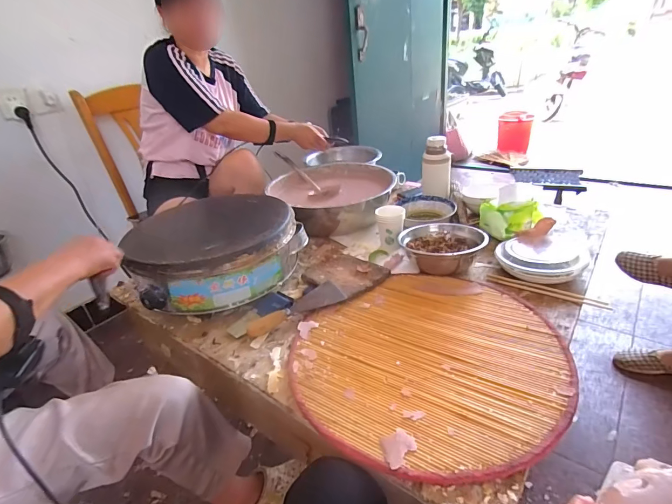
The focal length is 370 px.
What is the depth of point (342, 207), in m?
1.068
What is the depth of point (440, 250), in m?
0.804
